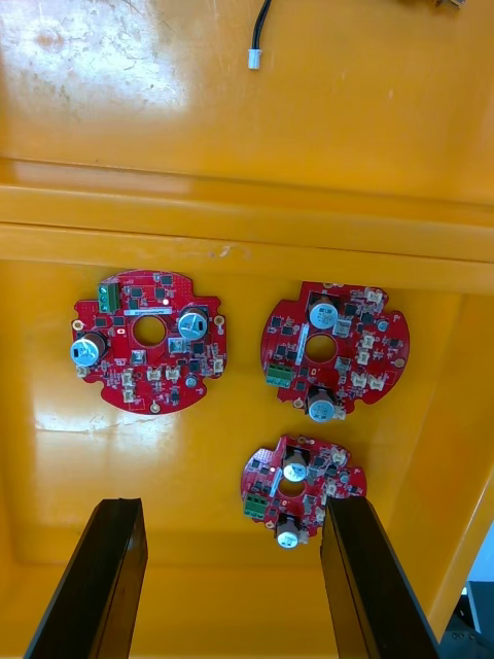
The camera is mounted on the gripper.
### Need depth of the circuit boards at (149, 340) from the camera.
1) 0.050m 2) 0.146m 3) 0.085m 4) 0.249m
4

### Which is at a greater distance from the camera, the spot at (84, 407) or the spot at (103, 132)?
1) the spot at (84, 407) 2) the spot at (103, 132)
1

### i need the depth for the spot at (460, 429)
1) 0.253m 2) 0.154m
1

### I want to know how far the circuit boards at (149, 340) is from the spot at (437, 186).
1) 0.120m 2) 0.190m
2

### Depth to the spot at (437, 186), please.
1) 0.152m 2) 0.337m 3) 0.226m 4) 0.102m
3

